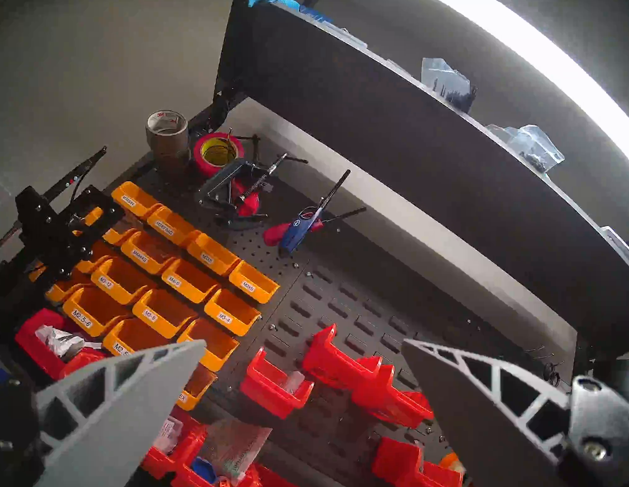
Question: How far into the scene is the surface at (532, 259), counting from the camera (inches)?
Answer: 31.1

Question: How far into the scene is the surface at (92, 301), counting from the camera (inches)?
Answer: 20.0

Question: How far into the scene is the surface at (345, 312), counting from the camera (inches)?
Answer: 27.4

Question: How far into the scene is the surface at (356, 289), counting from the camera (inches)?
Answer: 28.7

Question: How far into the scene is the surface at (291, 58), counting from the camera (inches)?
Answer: 28.7

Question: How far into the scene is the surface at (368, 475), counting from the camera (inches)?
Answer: 21.7

